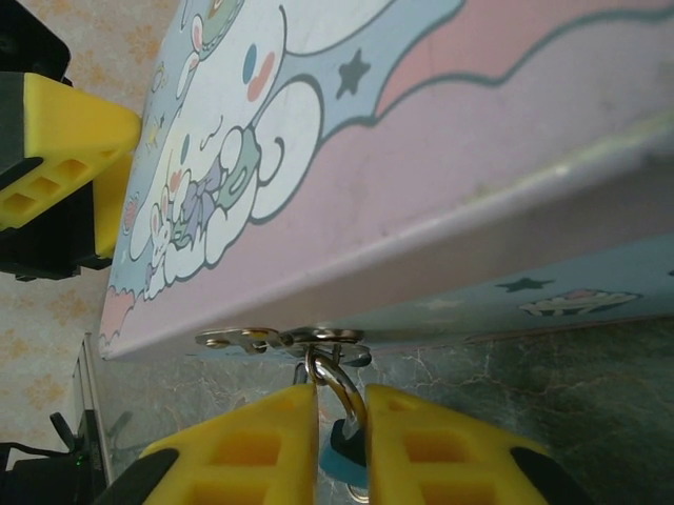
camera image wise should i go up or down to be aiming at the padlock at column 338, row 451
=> down
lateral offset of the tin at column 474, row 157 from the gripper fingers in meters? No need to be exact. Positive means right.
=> 0.01
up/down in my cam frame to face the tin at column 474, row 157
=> up
